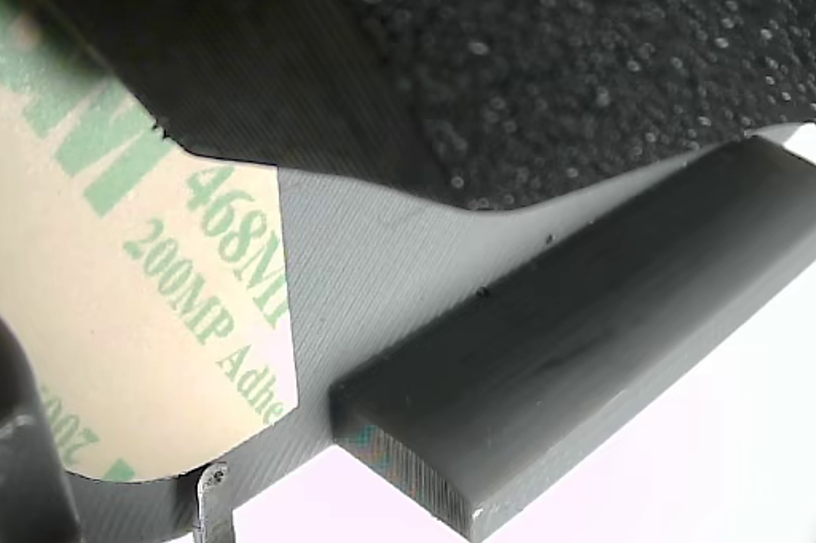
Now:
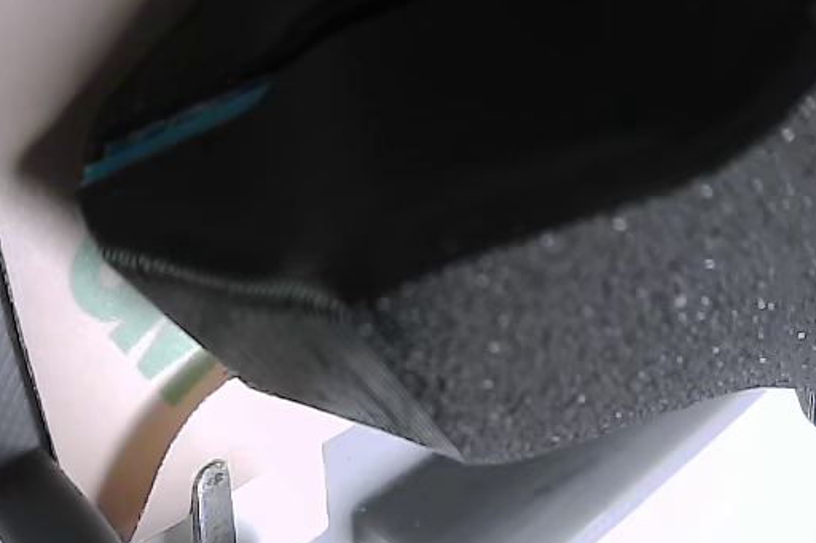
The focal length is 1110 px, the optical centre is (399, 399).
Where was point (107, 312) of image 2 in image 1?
[20, 80]
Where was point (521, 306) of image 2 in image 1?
out of view
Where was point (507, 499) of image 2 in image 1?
[512, 373]
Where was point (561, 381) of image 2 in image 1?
[577, 60]
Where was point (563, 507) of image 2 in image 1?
[578, 381]
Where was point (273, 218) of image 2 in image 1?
out of view
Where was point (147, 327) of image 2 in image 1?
[71, 103]
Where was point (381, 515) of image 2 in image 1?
[363, 390]
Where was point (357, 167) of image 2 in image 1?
out of view
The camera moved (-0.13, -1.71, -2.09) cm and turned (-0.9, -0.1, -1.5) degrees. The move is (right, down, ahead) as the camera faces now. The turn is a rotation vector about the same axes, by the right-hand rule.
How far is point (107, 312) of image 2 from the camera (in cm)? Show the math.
In image 1: (20, 80)
Lens distortion: too large to triangulate
Depth ~ 9.2 cm
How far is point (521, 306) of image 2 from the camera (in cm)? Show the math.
In image 1: out of view, so can't triangulate
Depth ~ 6.5 cm
